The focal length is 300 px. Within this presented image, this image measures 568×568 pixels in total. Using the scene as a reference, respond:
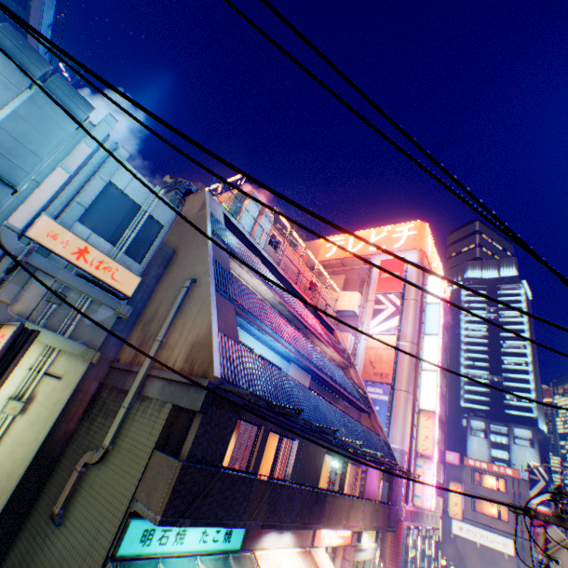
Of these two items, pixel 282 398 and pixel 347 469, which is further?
pixel 347 469

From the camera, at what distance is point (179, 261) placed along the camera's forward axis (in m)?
12.6

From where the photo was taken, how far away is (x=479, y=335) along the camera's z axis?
73.5 m

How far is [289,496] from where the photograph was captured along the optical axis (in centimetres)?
978

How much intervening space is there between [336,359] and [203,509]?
1771 cm

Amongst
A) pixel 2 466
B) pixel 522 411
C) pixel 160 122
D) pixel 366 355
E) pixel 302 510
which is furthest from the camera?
pixel 522 411

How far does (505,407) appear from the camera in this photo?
208 ft

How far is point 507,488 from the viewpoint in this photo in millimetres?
36751

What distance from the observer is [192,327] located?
30.9ft

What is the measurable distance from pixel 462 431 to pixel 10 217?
265ft

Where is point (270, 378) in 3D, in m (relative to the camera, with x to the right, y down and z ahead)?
(-0.48, 3.35, 10.51)

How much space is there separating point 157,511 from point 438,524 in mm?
35955

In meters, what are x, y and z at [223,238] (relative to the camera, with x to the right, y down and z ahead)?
(-2.87, -2.12, 13.97)

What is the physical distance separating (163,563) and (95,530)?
1844mm

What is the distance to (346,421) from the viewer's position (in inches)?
601

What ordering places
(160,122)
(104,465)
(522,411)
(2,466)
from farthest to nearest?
1. (522,411)
2. (104,465)
3. (2,466)
4. (160,122)

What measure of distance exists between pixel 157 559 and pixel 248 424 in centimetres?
438

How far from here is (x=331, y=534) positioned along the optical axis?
541 inches

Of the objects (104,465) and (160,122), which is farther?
(104,465)

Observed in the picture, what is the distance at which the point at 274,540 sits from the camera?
10.7 meters

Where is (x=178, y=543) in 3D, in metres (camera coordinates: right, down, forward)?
(-2.74, 6.72, 7.59)

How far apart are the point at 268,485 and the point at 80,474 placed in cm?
532
